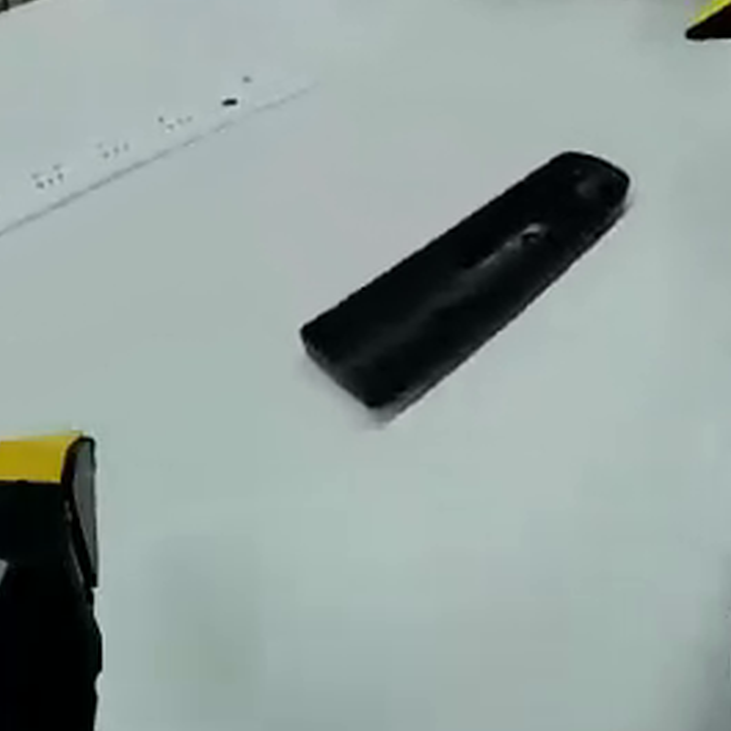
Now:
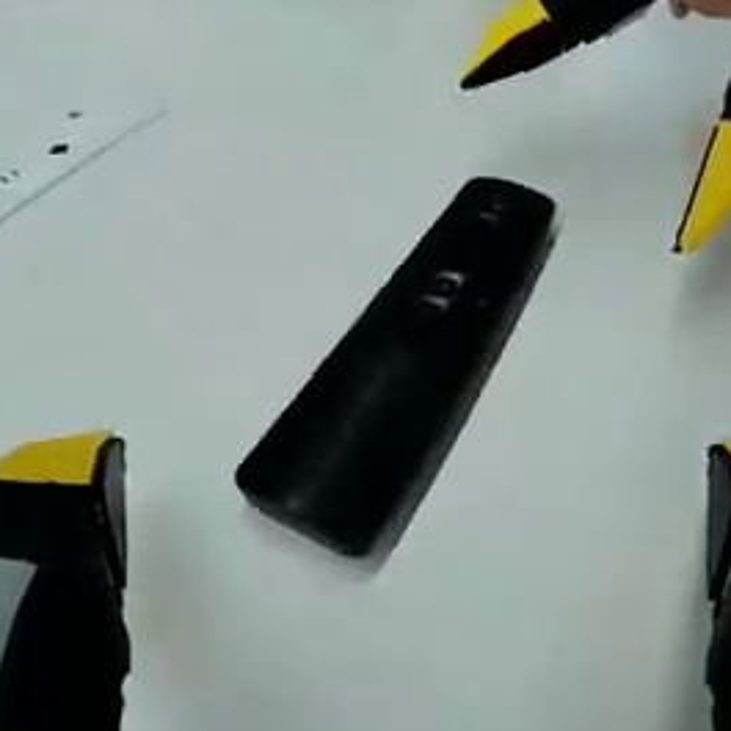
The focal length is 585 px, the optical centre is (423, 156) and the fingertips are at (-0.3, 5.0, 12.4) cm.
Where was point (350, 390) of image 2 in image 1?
[414, 288]
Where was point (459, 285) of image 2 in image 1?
[540, 237]
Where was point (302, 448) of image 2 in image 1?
[359, 318]
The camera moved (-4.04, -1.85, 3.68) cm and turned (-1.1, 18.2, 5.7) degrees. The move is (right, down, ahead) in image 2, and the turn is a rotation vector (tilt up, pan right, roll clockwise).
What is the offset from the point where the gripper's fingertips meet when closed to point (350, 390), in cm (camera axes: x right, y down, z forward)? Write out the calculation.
In image 1: (414, 288)
Lens distortion: large, but it mostly cancels out here
Without the rotation = (414, 288) rotated by (1.1, -18.2, -5.7) degrees = (235, 293)
Shift in x = 235 - 350 = -115 px
Pixels from centre = 235 - 423 = -188 px
Depth = (focal length * move right - pixels from centre * move ahead) / shift = (585 * (-4.04) - (-188) * 3.68) / (-115) = (-2363.4 - (-691.84)) / (-115) = -1671.56 / (-115) = 14.5 cm
Right of the camera ~ -1.9 cm
Down from the camera ~ 6.1 cm
From the fingertips = (right, down, depth) - fingertips = (-1.9, 6.1, 14.5) - (-0.3, 5.0, 12.4) = (-1.6, 1.1, 2.1) cm
Between the fingers? no
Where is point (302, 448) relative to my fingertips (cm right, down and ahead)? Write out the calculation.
In image 1: (359, 318)
Lens distortion: too large to triangulate
Depth by eye ~ 13.1 cm
Right of the camera ~ -3.0 cm
Down from the camera ~ 7.3 cm
From the fingertips = (right, down, depth) - fingertips = (-3.0, 7.3, 13.1) - (-0.3, 5.0, 12.4) = (-2.7, 2.3, 0.7) cm
Between the fingers? no
